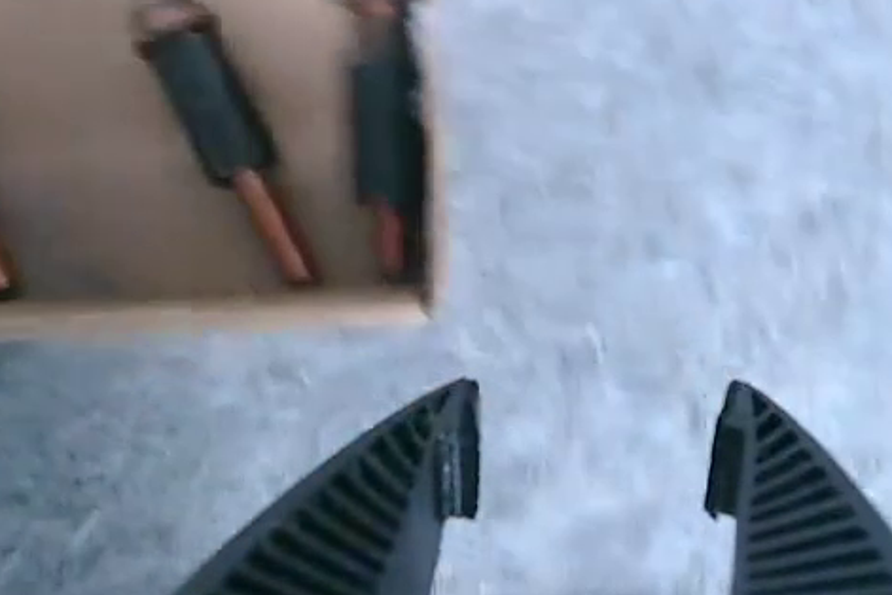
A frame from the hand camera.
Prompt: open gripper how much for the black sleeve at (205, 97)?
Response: 1.7 cm

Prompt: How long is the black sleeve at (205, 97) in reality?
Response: 3.5 cm

